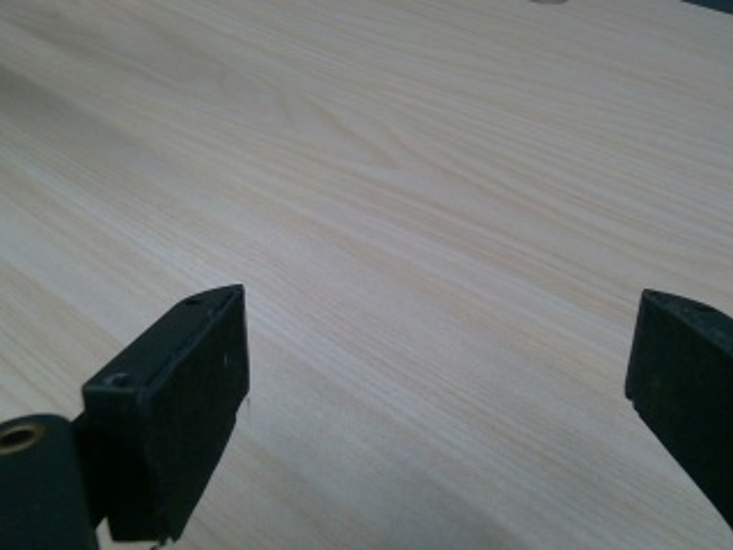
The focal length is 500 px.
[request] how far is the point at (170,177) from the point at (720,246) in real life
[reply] 235 millimetres
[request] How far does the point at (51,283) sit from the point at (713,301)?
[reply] 239 millimetres
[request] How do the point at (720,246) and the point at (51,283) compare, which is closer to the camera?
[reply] the point at (51,283)
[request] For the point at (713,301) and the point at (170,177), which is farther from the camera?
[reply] the point at (170,177)
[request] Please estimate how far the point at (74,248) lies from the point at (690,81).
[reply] 359 millimetres
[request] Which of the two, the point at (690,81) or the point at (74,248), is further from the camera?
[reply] the point at (690,81)
